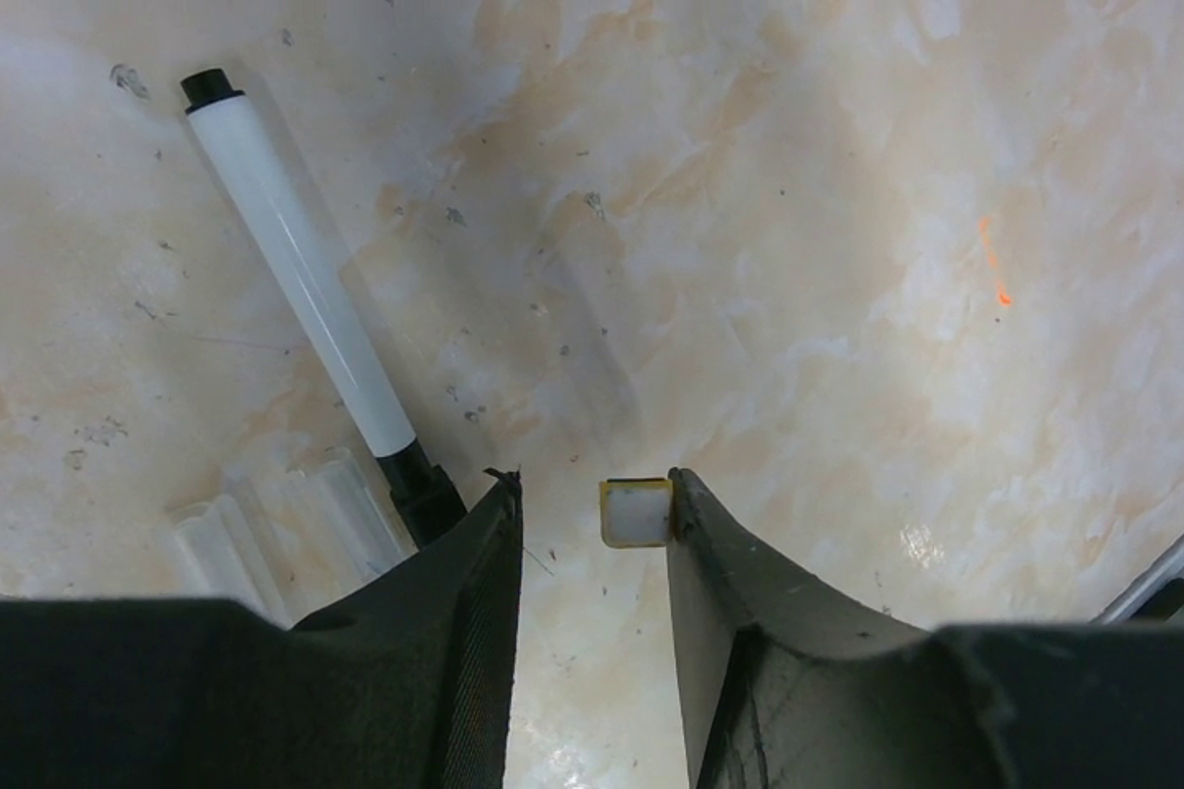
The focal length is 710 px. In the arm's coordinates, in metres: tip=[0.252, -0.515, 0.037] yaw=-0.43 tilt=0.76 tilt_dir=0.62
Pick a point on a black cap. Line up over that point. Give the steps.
Black cap: pixel (208, 89)
Spot straight below the gripper: (600, 486)
Gap right in the image ≈ -0.066 m
Gap up in the image ≈ 0.074 m
Image right, in the arm's axes = (cos(yaw), sin(yaw)) = (cos(-0.43), sin(-0.43)) = (0.909, -0.417)
Image up, in the arm's axes = (-sin(yaw), cos(yaw)) = (0.417, 0.909)
Move = gap right · image right + gap up · image up = -0.066 · (0.909, -0.417) + 0.074 · (0.417, 0.909) = (-0.029, 0.095) m
Goal = tip + move = (0.252, -0.515) + (-0.029, 0.095) = (0.223, -0.420) m
Distance to move = √((-0.029)² + 0.095²) = 0.099 m
Lined up already (within 0.02 m)? 0.099 ≥ 0.02, so no
